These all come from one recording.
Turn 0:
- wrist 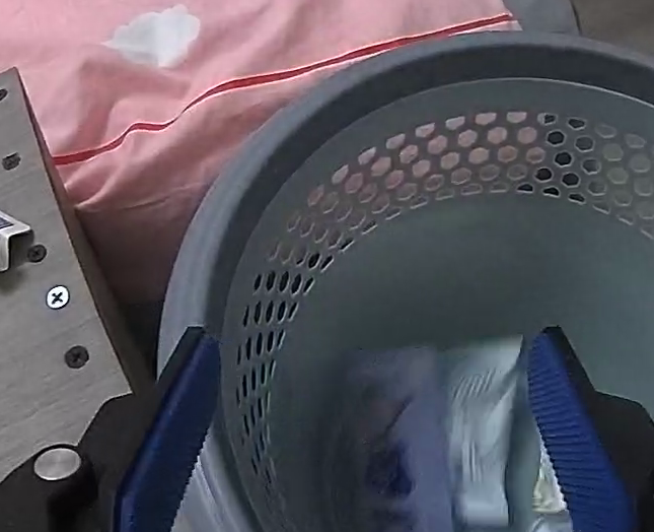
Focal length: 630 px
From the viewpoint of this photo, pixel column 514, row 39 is 23.6 cm away.
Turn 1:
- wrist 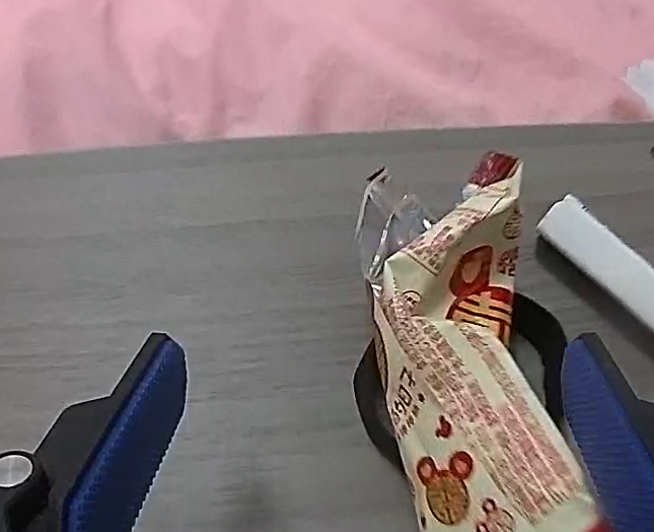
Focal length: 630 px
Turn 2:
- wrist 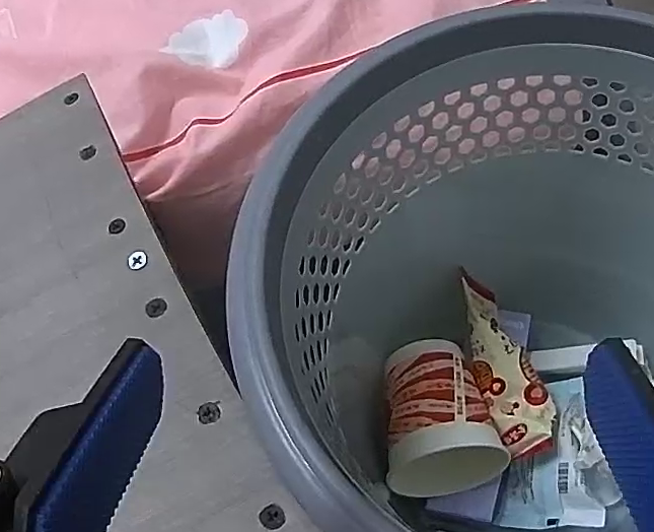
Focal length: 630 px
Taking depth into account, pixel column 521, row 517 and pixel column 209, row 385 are 25.7 cm apart.
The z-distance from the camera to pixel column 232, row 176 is 42.2 cm.
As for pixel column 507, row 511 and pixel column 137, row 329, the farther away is pixel column 507, row 511.
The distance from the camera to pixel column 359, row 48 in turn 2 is 44.3 cm.
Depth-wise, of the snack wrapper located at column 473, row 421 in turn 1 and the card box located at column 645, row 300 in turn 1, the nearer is the snack wrapper.
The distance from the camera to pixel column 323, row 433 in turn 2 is 19.6 cm.
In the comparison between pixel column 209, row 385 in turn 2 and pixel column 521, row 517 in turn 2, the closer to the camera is pixel column 209, row 385 in turn 2.
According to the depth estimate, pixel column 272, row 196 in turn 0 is 21.2 cm from the camera.
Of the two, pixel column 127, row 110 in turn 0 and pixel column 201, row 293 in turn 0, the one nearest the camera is pixel column 201, row 293 in turn 0.
